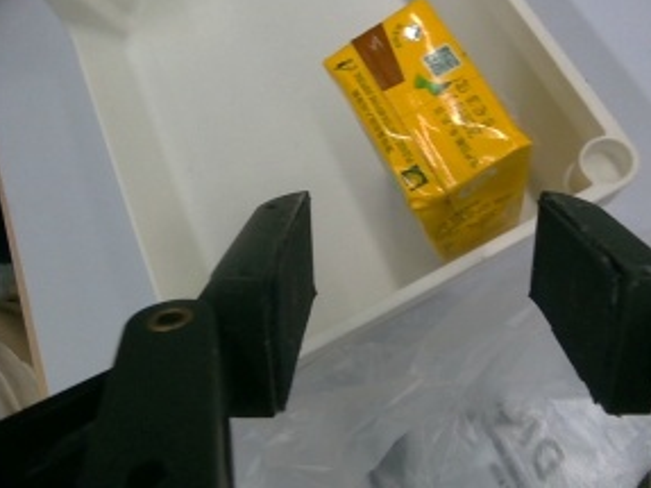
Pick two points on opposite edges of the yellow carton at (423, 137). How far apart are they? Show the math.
True size ≈ 3.7 cm
Opposite edges: (385, 162), (493, 95)
Apparent size = √((493 − 385)² + (162 − 95)²) = 127 px
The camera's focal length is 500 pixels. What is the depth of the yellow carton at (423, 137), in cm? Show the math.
Depth = focal length × true size / apparent size = 500 × 3.7 / 127 = 14.6 cm
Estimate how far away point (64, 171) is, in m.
0.313
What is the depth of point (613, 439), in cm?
21.0
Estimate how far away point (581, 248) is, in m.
0.082
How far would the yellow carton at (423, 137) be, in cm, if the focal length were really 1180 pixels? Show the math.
Depth = focal length × true size / apparent size = 1180 × 3.7 / 127 = 34.4 cm
